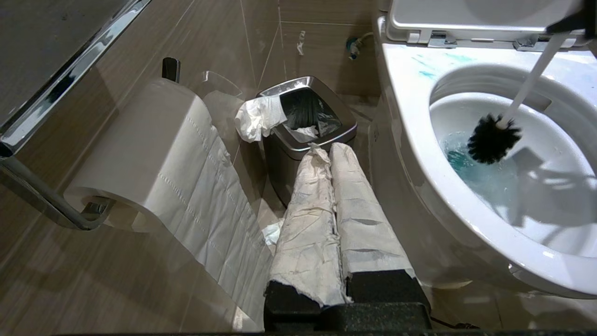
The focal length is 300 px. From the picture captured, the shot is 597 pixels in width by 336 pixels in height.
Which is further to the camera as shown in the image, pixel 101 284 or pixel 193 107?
pixel 101 284

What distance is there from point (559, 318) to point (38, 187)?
99.0cm

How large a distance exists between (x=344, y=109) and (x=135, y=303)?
54.0cm

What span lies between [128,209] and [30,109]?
7.7cm

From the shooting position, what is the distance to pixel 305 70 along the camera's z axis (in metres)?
1.129

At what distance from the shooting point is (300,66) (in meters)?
1.120

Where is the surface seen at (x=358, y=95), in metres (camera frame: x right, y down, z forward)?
(0.230, -0.302, 1.198)

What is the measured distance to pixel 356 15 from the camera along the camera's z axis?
3.107 feet

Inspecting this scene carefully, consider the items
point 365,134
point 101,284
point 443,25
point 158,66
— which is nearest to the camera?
point 101,284

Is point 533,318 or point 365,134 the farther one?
point 365,134

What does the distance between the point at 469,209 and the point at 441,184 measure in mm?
47

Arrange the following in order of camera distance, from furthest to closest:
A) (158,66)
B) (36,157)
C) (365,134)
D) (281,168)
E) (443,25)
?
(365,134) > (281,168) > (443,25) > (158,66) > (36,157)

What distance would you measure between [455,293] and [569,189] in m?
0.373

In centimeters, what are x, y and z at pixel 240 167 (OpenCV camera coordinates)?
(-13.5, -1.1, 69.5)

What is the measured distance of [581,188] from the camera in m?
0.505

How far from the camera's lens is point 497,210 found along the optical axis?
564 mm

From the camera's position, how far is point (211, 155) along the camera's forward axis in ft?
0.892

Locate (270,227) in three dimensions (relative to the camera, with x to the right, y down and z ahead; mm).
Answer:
(-83, 153, 848)

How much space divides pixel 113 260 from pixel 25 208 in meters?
0.107

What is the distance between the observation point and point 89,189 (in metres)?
0.179

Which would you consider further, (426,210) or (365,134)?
(365,134)

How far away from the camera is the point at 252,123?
0.655m

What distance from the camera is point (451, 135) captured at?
672 millimetres
